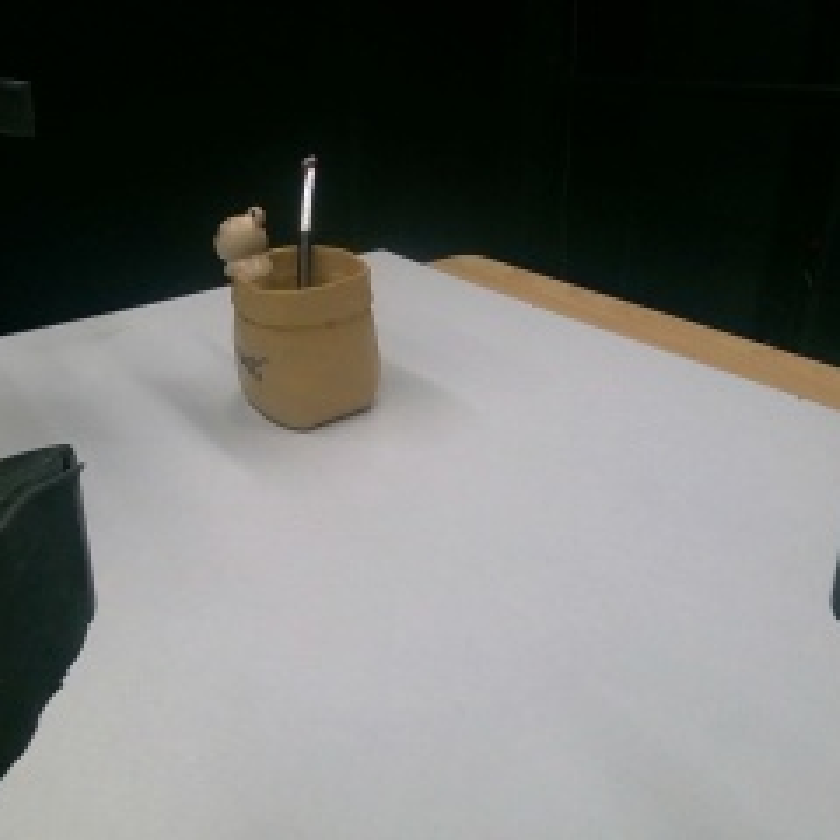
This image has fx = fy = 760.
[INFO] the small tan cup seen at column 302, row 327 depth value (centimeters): 37
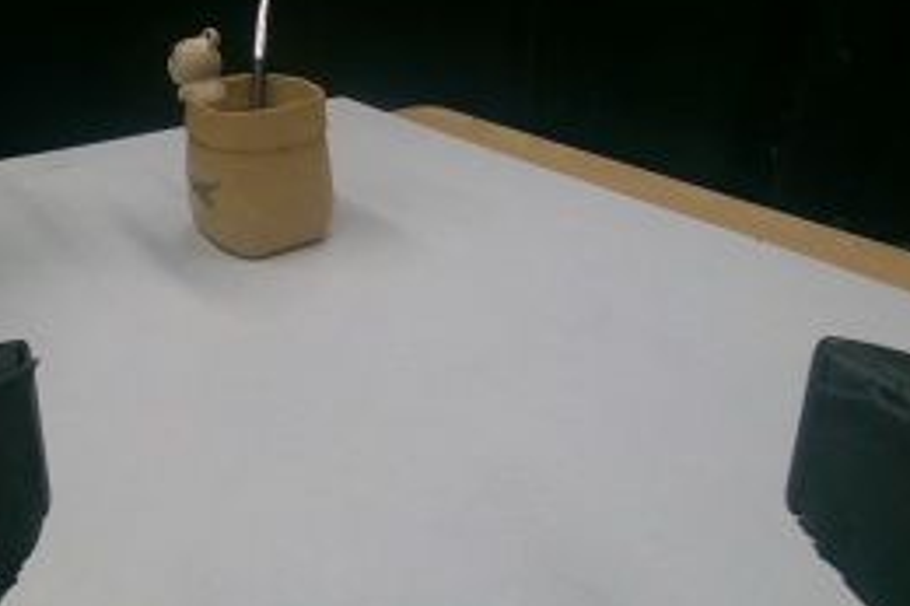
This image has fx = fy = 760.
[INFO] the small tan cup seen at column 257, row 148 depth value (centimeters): 37
